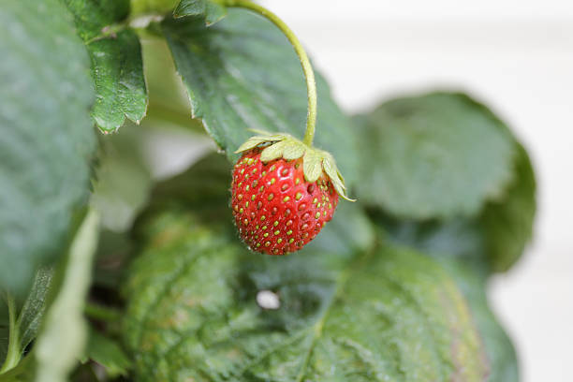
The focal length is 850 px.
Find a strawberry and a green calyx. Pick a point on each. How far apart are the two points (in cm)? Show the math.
Strawberry: at (283, 193), depth ~ 20.0 cm
Green calyx: at (297, 152), depth ~ 20.0 cm
Offset across the image ~ 1.0 cm
Depth offset = 20.0 - 20.0 = 0.0 cm
Distance = sqrt(offset across the image**2 + depth offset**2) = sqrt(1.0**2 + 0.0**2) = 1.0 cm
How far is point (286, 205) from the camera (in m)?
0.200
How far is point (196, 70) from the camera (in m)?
0.221
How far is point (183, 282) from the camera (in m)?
0.236
